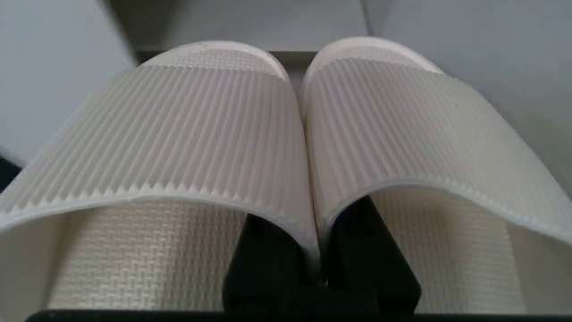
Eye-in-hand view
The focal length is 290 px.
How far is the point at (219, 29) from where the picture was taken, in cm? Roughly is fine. It's roughly 38 centimetres from the lens.
